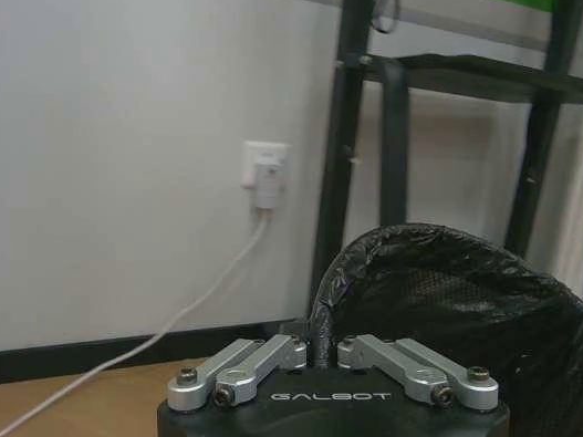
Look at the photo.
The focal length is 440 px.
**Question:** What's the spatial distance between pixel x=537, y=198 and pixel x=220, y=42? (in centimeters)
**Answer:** 75.6 cm

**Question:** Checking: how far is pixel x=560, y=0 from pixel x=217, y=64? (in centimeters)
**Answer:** 71.6 cm

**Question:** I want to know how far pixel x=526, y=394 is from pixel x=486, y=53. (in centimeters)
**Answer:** 89.5 cm

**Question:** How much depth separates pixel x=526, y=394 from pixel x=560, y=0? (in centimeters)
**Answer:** 62.2 cm

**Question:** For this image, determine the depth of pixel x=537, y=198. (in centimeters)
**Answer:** 96.8 cm

